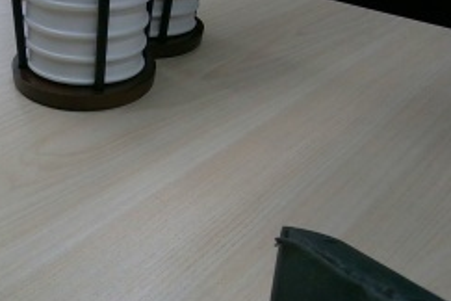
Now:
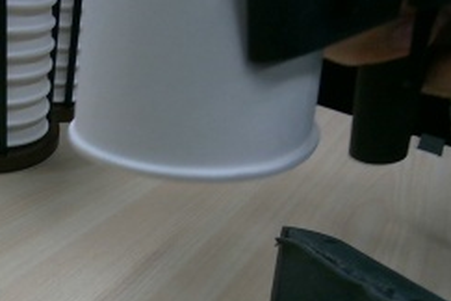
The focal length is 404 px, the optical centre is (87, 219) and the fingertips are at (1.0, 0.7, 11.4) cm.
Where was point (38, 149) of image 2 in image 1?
[134, 86]
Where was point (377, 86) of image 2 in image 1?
out of view
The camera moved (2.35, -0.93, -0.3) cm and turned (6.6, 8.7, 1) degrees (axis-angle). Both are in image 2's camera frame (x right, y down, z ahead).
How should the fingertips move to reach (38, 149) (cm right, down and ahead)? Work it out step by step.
Same point in image 1: (134, 86)
Lens distortion: small
Corrected for the turn = (134, 86) rotated by (-6.6, -8.7, -1) degrees = (70, 136)
Parallax in x = 70 − 38 = 32 px
Pixels from centre = 70 − 87 = -17 px
Depth = (focal length × move right − pixels from centre × move ahead) / parallax = (404 × 2.35 − (-17) × (-0.3)) / 32 = (949.4 − 5.1) / 32 = 944.3 / 32 = 29.5 cm
Right of the camera = (x − centre x) × depth / focal length = (38 − 87) × 29.5 / 404 = -3.6 cm
Down from the camera = (y − centre y) × depth / focal length = (149 − 219) × 29.5 / 404 = -5.1 cm
Offset = (right, down, depth) − fingertips = (-3.6, -5.1, 29.5) − (1.0, 0.7, 11.4) = (-4.6, -5.8, 18.1) cm
If I closed now, would that point be between the fingertips? no
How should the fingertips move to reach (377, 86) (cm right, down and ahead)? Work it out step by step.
Same point in image 1: out of view, so can't triangulate
Estimated depth ≈ 17.0 cm
Right of the camera ≈ 12.4 cm
Down from the camera ≈ -5.7 cm
Offset = (right, down, depth) − fingertips = (12.4, -5.7, 17.0) − (1.0, 0.7, 11.4) = (11.4, -6.4, 5.6) cm
If I closed now, would that point be between the fingertips? no
